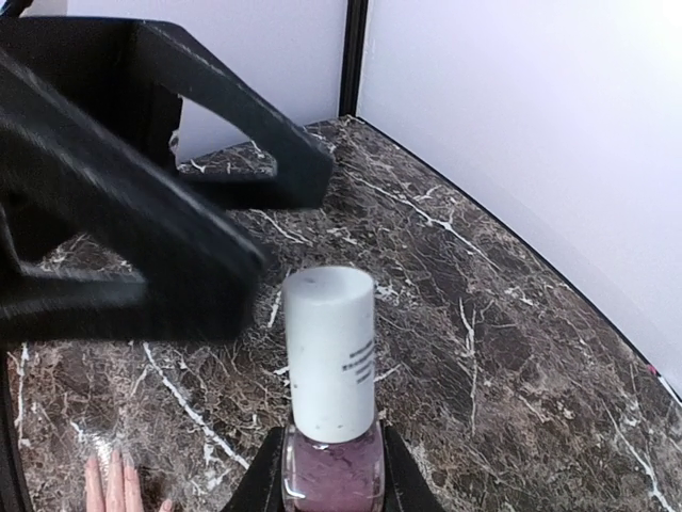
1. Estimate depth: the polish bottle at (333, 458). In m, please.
The depth is 0.06 m.
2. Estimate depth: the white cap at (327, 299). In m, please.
The depth is 0.06 m.
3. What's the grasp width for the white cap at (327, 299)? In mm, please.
Roughly 14 mm.
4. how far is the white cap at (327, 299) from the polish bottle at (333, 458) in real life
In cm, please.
About 3 cm apart.
